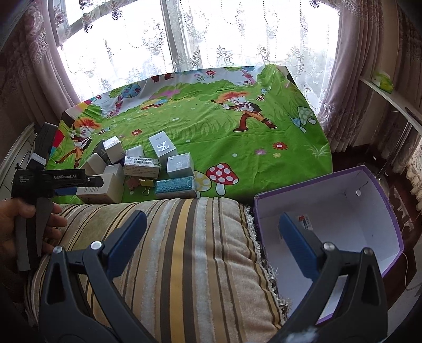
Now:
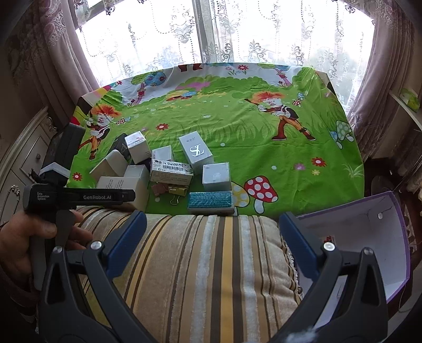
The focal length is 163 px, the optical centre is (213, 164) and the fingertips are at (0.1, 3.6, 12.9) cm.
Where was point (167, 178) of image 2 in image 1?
[138, 172]
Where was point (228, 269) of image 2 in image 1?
[180, 235]
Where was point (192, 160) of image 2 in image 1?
[159, 154]
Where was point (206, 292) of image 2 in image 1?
[158, 253]
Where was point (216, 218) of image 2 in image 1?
[178, 199]
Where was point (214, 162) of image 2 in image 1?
[177, 154]
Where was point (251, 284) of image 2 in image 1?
[202, 248]
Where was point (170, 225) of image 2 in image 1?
[137, 206]
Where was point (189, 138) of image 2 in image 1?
[157, 137]
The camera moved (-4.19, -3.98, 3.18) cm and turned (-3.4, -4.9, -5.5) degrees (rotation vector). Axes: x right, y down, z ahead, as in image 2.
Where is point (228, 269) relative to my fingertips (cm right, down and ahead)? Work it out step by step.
Same point in image 1: (180, 235)
Lens distortion: too large to triangulate
Estimated depth: about 13.4 cm
Right of the camera: about 1.4 cm
Down from the camera: about 10.3 cm
From the fingertips = (right, down, depth) - fingertips = (1.4, 10.3, 13.4) - (0.1, 3.6, 12.9) = (1.3, 6.7, 0.5) cm
Would closing now pinch that exact spot? no
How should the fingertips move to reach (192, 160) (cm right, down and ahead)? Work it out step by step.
Same point in image 1: (159, 154)
Lens distortion: small
Without the rotation = (159, 154) rotated by (3.4, 4.9, 5.5) degrees = (175, 140)
Parallax in y = 140 - 160 = -20 px
Pixels from centre = 140 - 164 = -24 px
Depth = (focal length * move down - pixels from centre * move ahead) / parallax = (163 * (-3.98) - (-24) * 3.18) / (-20) = (-648.74 - (-76.32)) / (-20) = -572.42 / (-20) = 28.6 cm
Right of the camera = (x - centre x) * depth / focal length = (192 - 213) * 28.6 / 163 = -3.7 cm
Down from the camera = (y - centre y) * depth / focal length = (160 - 164) * 28.6 / 163 = -0.7 cm
From the fingertips = (right, down, depth) - fingertips = (-3.7, -0.7, 28.6) - (0.1, 3.6, 12.9) = (-3.8, -4.3, 15.7) cm
Would closing now pinch that exact spot? no
